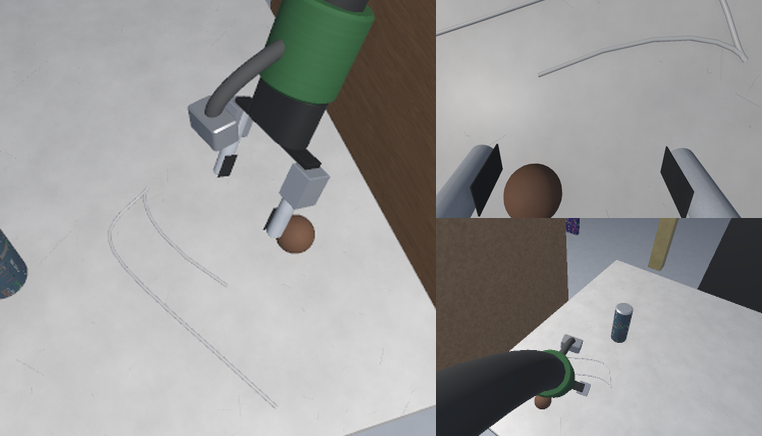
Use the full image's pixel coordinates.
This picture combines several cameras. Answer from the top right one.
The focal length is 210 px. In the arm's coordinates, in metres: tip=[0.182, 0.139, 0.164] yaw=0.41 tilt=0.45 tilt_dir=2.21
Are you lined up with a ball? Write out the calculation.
Ball: pixel (533, 192)
Spot straight below the gripper: (590, 138)
Offset right in the image ≈ -0.035 m
Offset up in the image ≈ -0.031 m
Image right, in the arm's axes = (cos(yaw), sin(yaw)) = (cos(0.41), sin(0.41)) = (0.917, 0.399)
Image up, in the arm's axes = (-sin(yaw), cos(yaw)) = (-0.399, 0.917)
Move = offset right × image right + offset up × image up = -0.035 × (0.917, 0.399) + (-0.031) × (-0.399, 0.917) = (-0.020, -0.042) m
Target = tip + move = (0.182, 0.139) + (-0.020, -0.042) = (0.162, 0.097) m
Length of the move = √((-0.020)² + (-0.042)²) = 0.047 m
Lined up (within 0.02 m)? 0.047 ≥ 0.02, so no
